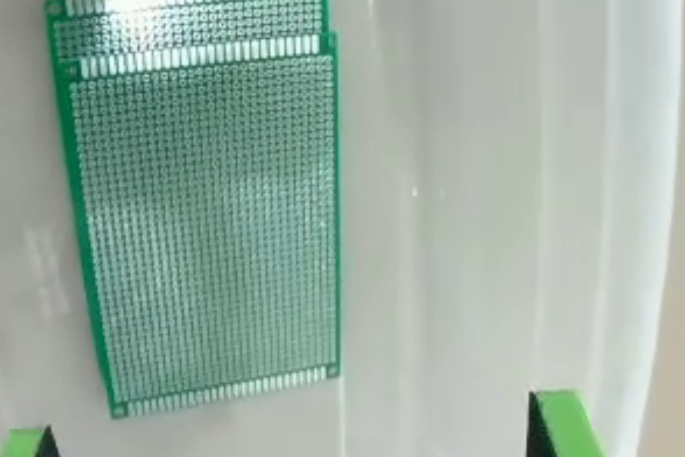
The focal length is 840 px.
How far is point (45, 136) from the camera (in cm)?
23.8
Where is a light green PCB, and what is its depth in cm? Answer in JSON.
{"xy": [194, 106], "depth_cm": 24.6}
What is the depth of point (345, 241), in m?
0.28
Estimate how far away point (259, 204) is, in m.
0.26
